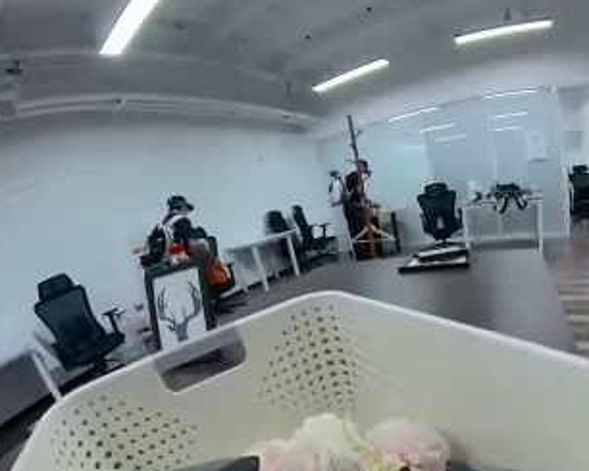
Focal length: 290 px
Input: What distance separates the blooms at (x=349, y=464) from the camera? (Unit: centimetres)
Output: I'd estimate 11.4 centimetres.
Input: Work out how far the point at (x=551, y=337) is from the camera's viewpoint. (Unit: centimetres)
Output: I'd say 28.1 centimetres.
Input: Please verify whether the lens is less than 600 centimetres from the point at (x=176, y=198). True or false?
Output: true
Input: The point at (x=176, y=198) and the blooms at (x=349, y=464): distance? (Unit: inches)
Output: 164.3 inches or so.
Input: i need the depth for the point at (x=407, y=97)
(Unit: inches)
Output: 185.5 inches from the camera.
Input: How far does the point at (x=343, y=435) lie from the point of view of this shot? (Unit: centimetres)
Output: Looks like 13.1 centimetres.
